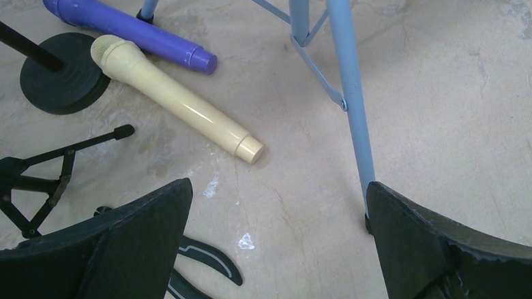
[request] Which item is closer to the fingertips of the robot's gripper, the tan microphone near (174,100) or the purple microphone near (129,28)?
[reply] The tan microphone
[request] I'm trying to figure out the layout here. Is the tan microphone near (174,100) on the left or the right of the black round-base holder near (63,73) in the photo?
[reply] Right
[request] Horizontally in the photo, is the path from the tan microphone near (174,100) to the black tripod holder near (67,153) to the right or to the left?
[reply] Left
